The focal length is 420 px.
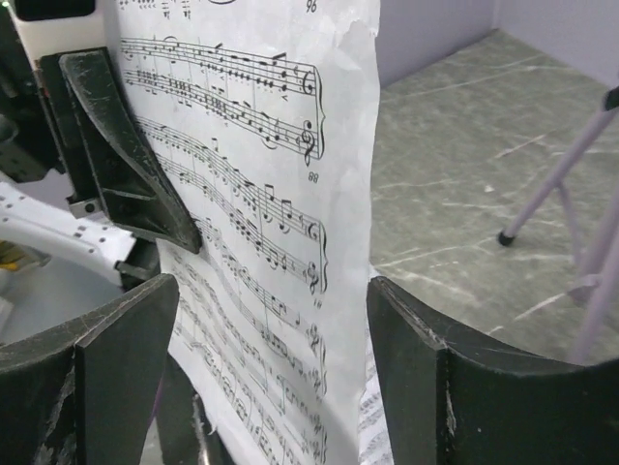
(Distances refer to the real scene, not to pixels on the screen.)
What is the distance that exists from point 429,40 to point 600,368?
907 mm

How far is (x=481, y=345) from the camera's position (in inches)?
3.33

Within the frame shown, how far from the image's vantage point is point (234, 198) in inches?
6.24

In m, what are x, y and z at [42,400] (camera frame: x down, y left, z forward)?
(0.028, 0.044, 0.067)

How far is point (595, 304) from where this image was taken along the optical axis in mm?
369

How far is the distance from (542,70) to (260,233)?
2.598 feet

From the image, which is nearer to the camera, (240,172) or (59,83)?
(240,172)

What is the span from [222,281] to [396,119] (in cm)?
64.3

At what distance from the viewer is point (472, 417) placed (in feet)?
0.219

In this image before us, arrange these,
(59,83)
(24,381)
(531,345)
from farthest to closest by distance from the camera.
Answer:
(531,345), (59,83), (24,381)

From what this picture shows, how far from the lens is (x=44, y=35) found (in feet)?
0.693

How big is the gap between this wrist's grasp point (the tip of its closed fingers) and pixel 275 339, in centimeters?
2.9

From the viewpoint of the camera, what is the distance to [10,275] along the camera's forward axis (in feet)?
2.424

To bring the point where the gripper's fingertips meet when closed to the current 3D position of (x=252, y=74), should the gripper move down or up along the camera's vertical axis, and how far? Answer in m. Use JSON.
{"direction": "up", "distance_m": 0.063}

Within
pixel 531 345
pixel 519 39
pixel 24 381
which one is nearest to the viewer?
pixel 24 381

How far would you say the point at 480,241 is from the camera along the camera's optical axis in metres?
0.580

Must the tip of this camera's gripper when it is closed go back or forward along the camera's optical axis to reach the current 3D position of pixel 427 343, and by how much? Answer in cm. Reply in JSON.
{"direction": "back", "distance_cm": 6.2}

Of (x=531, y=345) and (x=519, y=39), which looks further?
(x=519, y=39)

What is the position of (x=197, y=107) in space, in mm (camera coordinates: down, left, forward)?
(-49, 44, 162)

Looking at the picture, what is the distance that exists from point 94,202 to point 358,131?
0.709 feet

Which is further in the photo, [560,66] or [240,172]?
[560,66]

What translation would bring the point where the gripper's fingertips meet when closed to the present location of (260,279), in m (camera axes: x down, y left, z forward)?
(0.000, 0.005, 0.010)

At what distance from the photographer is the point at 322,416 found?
152mm

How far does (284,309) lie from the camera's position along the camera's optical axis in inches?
5.90

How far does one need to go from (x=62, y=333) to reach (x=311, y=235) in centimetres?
6.7

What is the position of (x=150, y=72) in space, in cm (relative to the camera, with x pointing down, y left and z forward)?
(-7.4, 7.4, 19.1)

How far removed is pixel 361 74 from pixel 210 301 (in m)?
0.177
